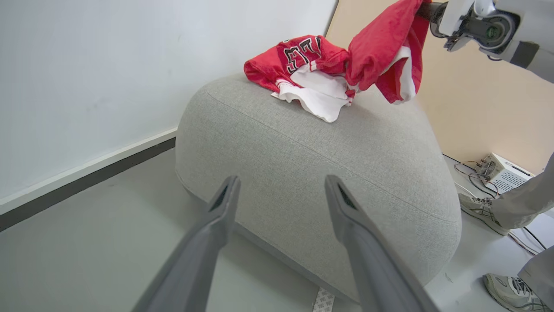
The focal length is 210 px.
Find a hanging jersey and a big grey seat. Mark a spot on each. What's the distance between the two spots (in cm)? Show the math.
Hanging jersey: pixel (381, 48), depth ≈ 31.1 cm
Big grey seat: pixel (303, 151), depth ≈ 34.2 cm
Offset in the image plane ≈ 19.1 cm
Depth offset = 34.2 - 31.1 = 3.1 cm
Total distance = sqrt(offset in the image plane^2 + depth offset^2) = sqrt(19.1^2 + 3.1^2) = 19.3 cm
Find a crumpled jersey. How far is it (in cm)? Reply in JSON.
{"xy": [303, 61], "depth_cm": 40.2}
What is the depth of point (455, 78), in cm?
118.6
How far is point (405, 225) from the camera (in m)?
0.310
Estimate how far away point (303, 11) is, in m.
1.027
